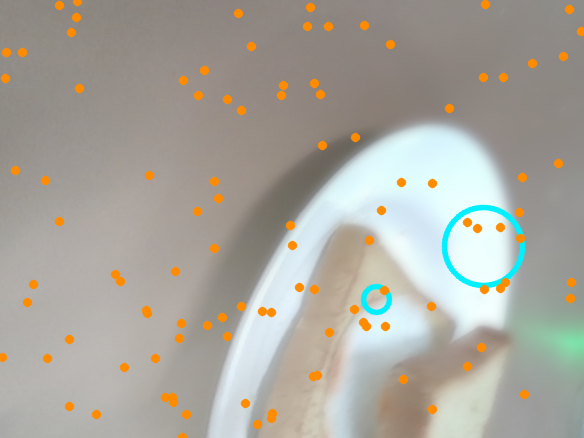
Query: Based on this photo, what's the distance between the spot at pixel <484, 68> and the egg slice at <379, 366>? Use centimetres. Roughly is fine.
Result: approx. 19 cm
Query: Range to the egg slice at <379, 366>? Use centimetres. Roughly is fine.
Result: approx. 27 cm
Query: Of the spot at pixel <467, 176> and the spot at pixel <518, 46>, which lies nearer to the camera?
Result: the spot at pixel <467, 176>
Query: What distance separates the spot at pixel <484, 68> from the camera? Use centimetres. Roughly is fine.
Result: approx. 35 cm
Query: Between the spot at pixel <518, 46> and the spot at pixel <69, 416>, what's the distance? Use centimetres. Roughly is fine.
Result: approx. 33 cm
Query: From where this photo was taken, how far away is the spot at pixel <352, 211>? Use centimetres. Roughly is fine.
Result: approx. 26 cm
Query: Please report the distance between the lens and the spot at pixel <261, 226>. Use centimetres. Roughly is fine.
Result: approx. 24 cm
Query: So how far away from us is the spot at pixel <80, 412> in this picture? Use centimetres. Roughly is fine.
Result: approx. 19 cm
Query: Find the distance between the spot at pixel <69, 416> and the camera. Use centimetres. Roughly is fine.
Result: approx. 19 cm
